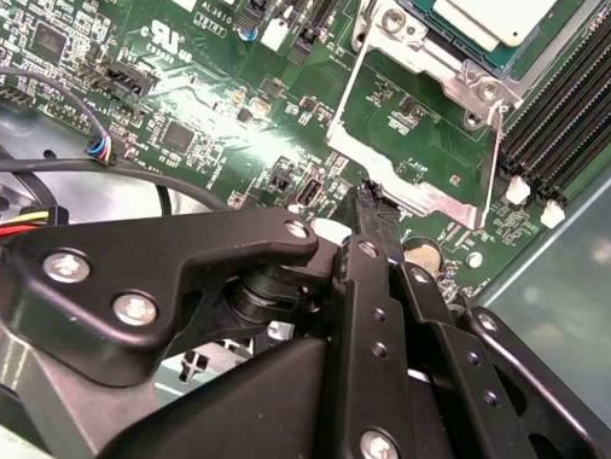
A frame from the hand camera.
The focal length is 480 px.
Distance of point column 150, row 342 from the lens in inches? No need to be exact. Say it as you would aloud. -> three inches
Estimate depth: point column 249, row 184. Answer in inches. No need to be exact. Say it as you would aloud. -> nine inches
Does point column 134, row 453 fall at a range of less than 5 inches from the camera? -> yes
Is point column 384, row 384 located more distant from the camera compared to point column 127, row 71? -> no
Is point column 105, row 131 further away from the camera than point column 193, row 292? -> yes
